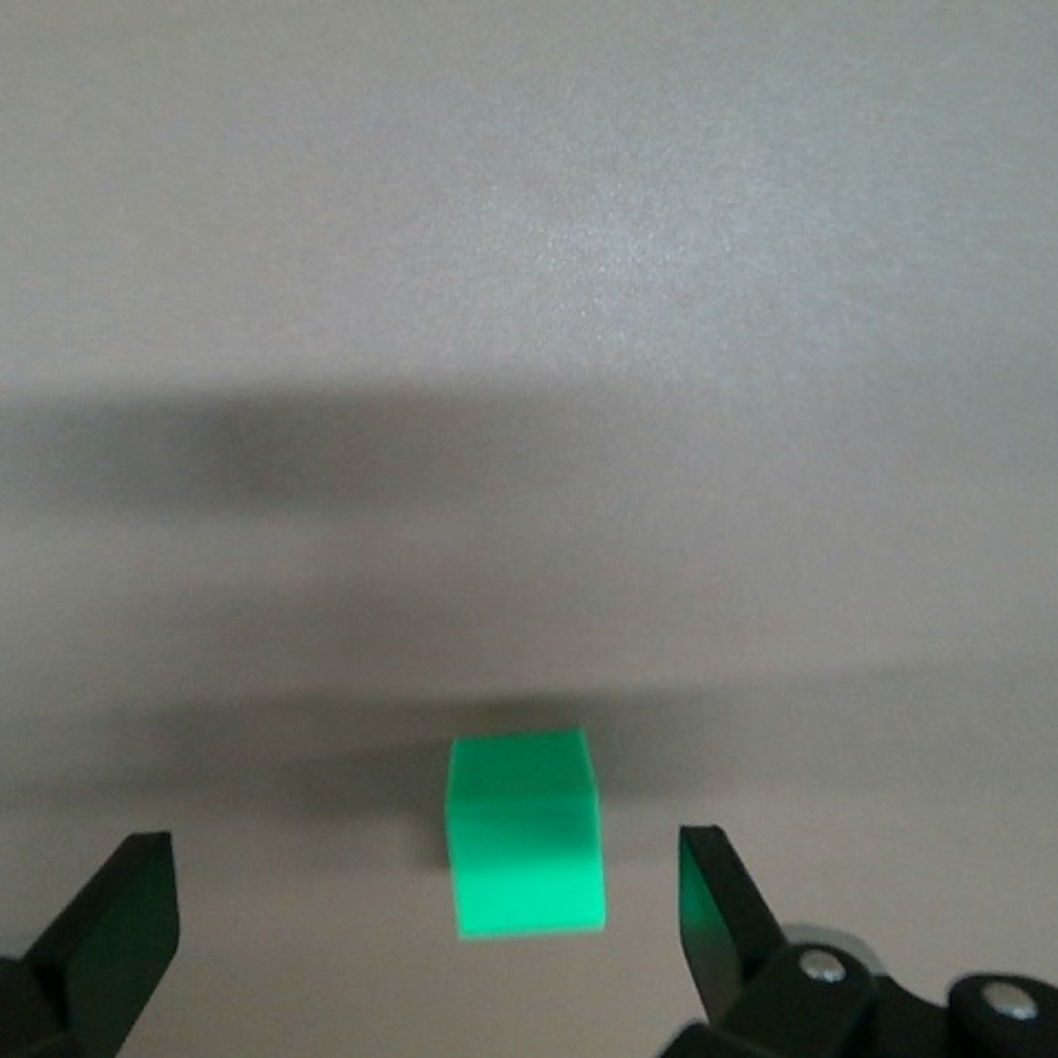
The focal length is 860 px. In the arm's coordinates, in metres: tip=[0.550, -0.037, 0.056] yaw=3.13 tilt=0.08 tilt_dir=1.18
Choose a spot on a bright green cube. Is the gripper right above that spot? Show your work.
Bright green cube: pixel (520, 800)
Spot straight below the gripper: (448, 714)
Gap right in the picture ≈ 0.018 m
Gap up in the picture ≈ -0.010 m
Picture right, in the arm's axes = (cos(yaw), sin(yaw)) = (cos(3.13), sin(3.13)) = (-1.000, 0.012)
Picture up, in the arm's axes = (-sin(yaw), cos(yaw)) = (-0.012, -1.000)
Move = gap right × picture right + gap up × picture up = 0.018 × (-1.000, 0.012) + (-0.010) × (-0.012, -1.000) = (-0.018, 0.010) m
Goal = tip + move = (0.550, -0.037) + (-0.018, 0.010) = (0.532, -0.027) m
Distance to move = √((-0.018)² + 0.010²) = 0.021 m
Lined up (within 0.02 m)? 0.021 ≥ 0.02, so no
